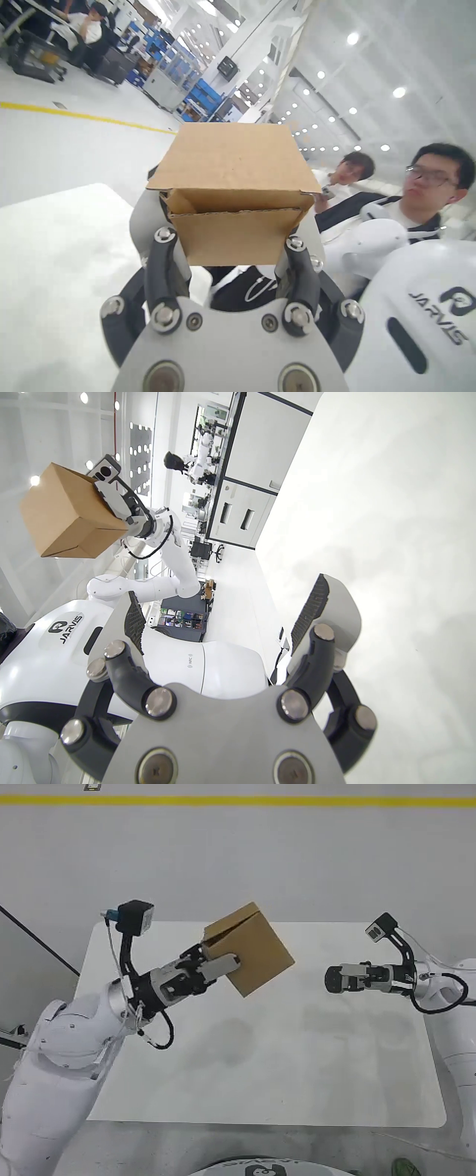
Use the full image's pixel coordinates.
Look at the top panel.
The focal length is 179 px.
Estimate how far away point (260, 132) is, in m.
0.126
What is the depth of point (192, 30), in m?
5.712
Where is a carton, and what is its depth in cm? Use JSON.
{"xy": [230, 182], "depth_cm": 8.7}
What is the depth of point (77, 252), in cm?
44.7
